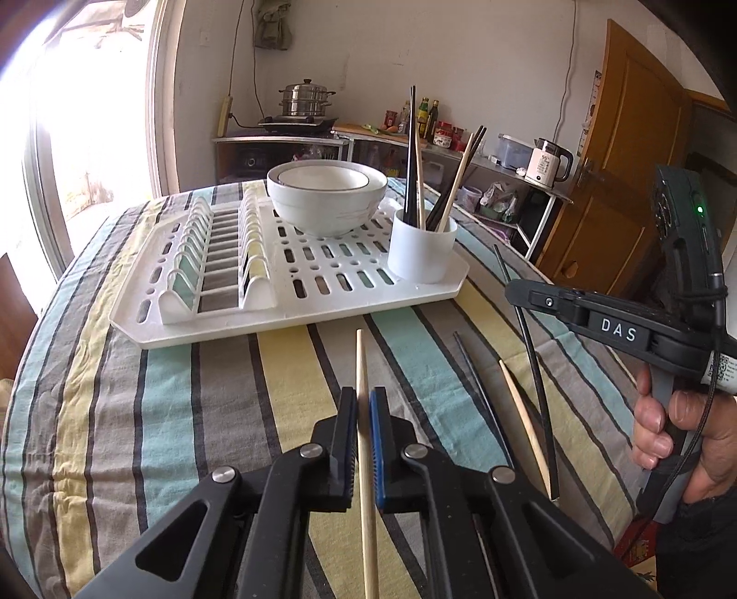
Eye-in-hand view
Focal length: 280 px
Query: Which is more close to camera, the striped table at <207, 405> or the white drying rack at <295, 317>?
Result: The striped table
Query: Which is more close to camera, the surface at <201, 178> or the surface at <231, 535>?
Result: The surface at <231, 535>
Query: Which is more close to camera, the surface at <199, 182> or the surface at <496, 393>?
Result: The surface at <496, 393>
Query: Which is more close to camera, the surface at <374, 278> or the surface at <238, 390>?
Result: The surface at <238, 390>
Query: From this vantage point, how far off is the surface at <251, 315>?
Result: 230 mm
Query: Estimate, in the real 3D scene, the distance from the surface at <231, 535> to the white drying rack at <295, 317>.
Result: 185 mm
